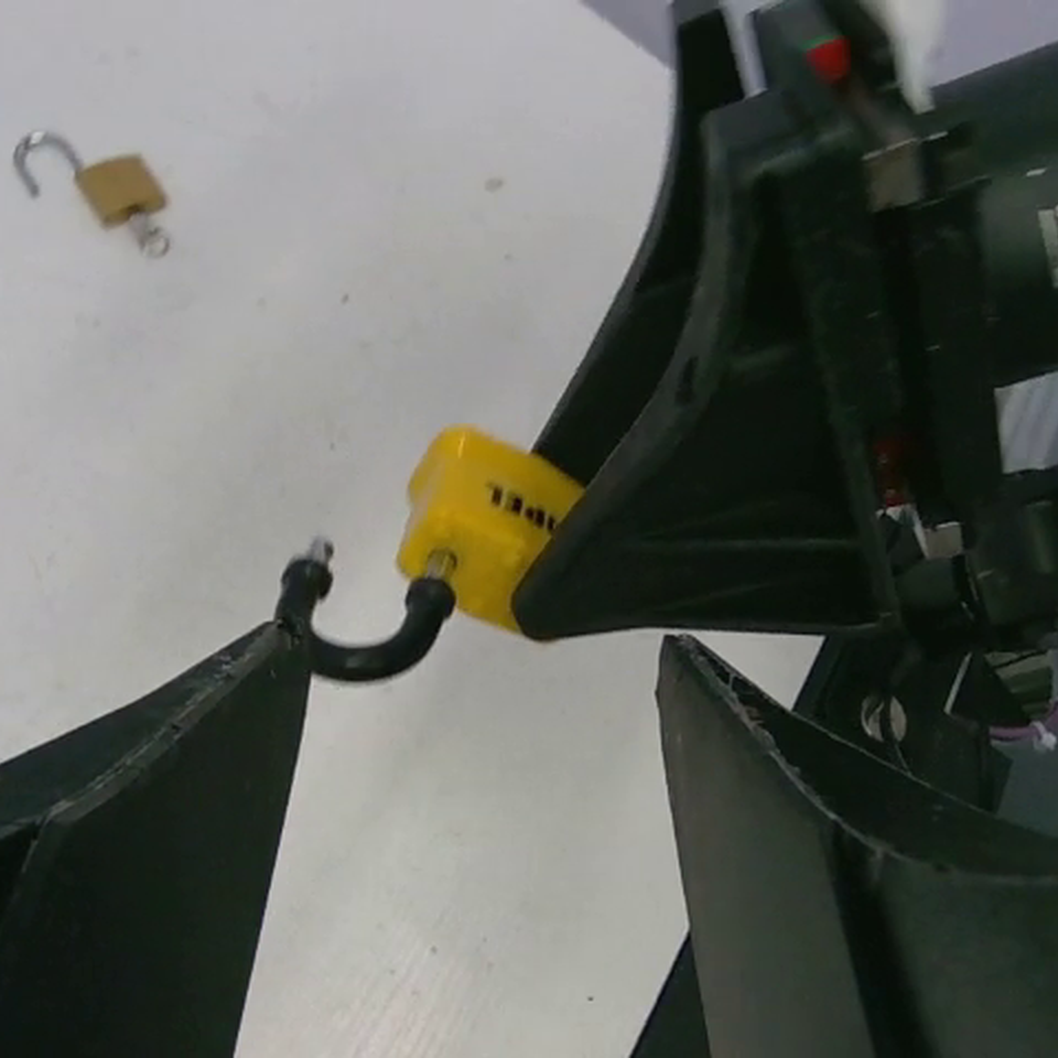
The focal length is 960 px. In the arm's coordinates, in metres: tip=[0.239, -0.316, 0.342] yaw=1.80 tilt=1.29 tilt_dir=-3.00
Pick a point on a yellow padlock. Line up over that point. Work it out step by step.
Yellow padlock: at (492, 497)
Where the gripper would land: (295, 835)
Gap right in the image ≈ 0.016 m
Gap up in the image ≈ 0.051 m
Image right, in the arm's axes = (cos(yaw), sin(yaw)) = (cos(1.80), sin(1.80)) = (-0.227, 0.974)
Image up, in the arm's axes = (-sin(yaw), cos(yaw)) = (-0.974, -0.227)
Move = gap right × image right + gap up × image up = 0.016 × (-0.227, 0.974) + 0.051 × (-0.974, -0.227) = (-0.053, 0.004) m
New position = tip + move = (0.239, -0.316) + (-0.053, 0.004) = (0.186, -0.312) m
Distance to move = √((-0.053)² + 0.004²) = 0.053 m
Lined up before the move (within 0.02 m)? 0.053 ≥ 0.02, so no
